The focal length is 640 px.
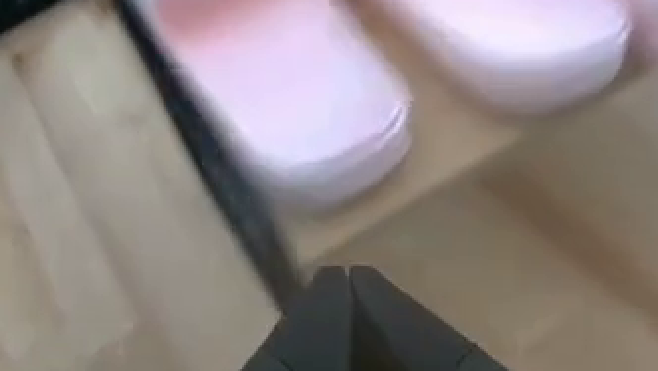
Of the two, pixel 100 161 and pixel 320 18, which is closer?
pixel 320 18

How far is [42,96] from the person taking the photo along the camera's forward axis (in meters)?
0.61

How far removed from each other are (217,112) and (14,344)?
0.28 meters

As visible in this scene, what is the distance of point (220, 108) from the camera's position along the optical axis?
299mm

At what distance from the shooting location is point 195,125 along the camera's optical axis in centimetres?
29.1

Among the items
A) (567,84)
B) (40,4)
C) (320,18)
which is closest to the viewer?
(567,84)

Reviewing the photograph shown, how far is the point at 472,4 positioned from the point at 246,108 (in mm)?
118

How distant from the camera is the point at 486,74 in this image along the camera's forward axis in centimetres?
28.7

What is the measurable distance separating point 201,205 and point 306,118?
0.774 ft

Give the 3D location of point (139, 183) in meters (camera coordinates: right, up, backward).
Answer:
(-0.155, 0.002, -0.520)

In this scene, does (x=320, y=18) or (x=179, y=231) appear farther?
(x=179, y=231)

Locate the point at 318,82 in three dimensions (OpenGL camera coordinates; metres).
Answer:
(-0.006, 0.048, -0.298)

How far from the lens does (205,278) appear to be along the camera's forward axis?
45.6 centimetres

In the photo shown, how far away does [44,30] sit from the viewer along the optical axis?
67.2 cm

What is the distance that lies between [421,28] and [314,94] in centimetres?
6.8

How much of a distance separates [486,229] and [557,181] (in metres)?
0.06

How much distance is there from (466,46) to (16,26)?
577 millimetres

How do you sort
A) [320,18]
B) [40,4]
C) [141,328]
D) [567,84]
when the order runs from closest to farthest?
[567,84] → [320,18] → [141,328] → [40,4]

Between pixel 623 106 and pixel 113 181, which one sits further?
pixel 113 181

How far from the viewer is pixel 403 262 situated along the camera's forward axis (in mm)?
435

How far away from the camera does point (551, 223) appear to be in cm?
43.3

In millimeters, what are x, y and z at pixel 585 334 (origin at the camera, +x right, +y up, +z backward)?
(150, -87, -386)

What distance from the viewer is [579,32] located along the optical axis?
281mm
